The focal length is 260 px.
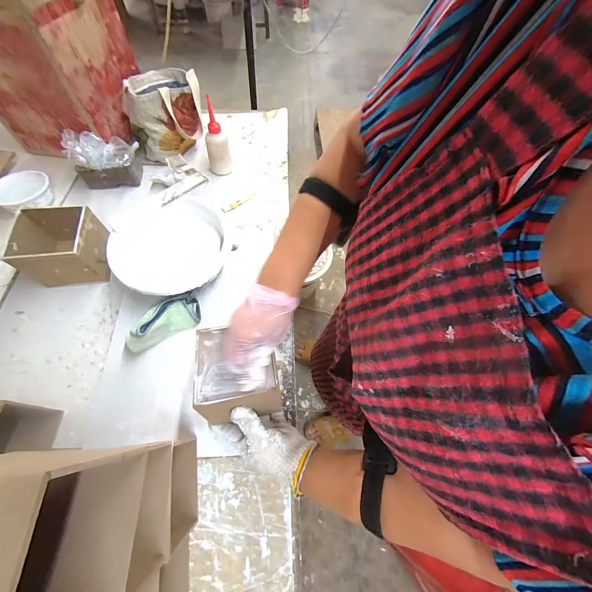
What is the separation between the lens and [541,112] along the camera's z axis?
0.385ft

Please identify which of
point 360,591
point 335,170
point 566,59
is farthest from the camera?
point 360,591

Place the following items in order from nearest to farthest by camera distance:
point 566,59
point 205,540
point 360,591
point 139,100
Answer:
point 566,59
point 205,540
point 139,100
point 360,591

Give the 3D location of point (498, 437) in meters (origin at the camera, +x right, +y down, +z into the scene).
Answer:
(0.105, 0.073, 0.135)

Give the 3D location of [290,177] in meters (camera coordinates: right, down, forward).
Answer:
(-0.030, -0.724, 1.564)

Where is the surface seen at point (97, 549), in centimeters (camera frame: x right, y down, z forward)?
(-14.2, 18.1, 18.9)

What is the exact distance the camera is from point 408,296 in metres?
0.171

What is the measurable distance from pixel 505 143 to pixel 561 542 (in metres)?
0.197

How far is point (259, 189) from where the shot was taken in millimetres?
677

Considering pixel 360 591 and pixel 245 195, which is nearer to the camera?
pixel 245 195

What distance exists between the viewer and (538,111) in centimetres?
11.8

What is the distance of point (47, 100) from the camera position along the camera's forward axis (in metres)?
0.537

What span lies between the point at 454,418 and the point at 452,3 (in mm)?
228

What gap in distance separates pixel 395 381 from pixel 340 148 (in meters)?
0.244

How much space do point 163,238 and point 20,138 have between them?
54.8cm

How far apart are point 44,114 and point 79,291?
42.6 cm

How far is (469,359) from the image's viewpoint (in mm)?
147

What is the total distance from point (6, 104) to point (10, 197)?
0.218m

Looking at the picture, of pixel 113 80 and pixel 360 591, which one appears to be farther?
pixel 360 591

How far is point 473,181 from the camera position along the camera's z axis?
0.143 meters

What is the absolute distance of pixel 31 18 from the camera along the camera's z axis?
1.448 feet

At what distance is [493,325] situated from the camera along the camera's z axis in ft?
0.457

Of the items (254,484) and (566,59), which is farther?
(254,484)
